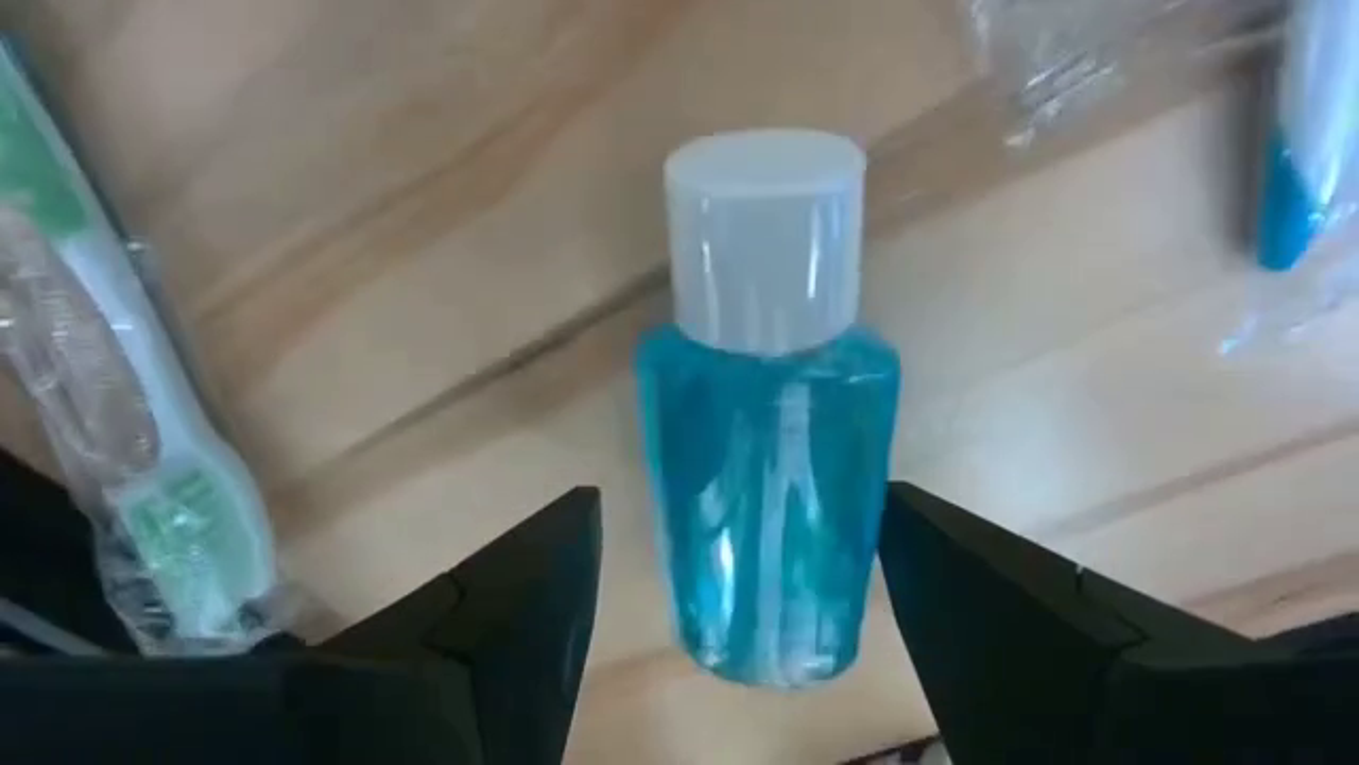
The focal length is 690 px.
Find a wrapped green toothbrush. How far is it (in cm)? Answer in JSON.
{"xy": [149, 479], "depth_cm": 10.8}
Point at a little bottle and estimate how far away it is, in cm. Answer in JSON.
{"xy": [769, 415], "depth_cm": 8.6}
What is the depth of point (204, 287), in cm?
10.0
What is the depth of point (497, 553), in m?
0.08
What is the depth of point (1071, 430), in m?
0.11
